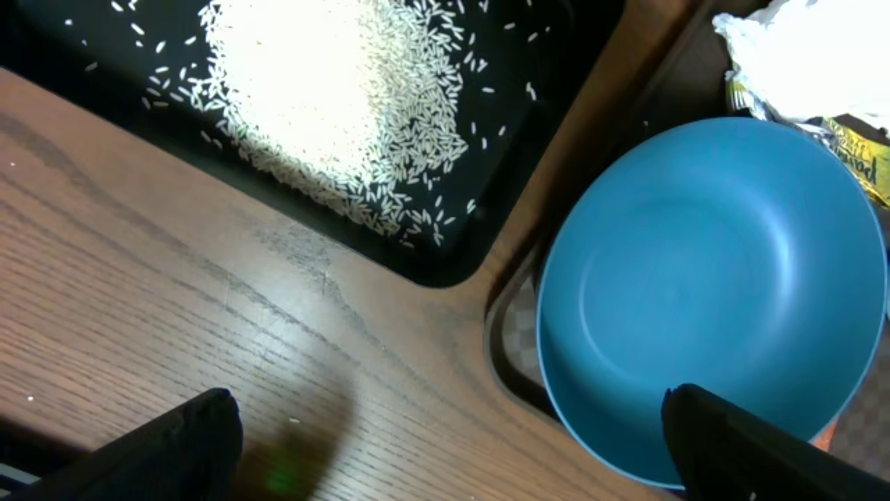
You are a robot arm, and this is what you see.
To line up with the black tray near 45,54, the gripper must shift left.
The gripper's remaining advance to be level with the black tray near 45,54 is 16.8 cm.
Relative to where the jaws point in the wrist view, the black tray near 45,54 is 6.2 cm up.
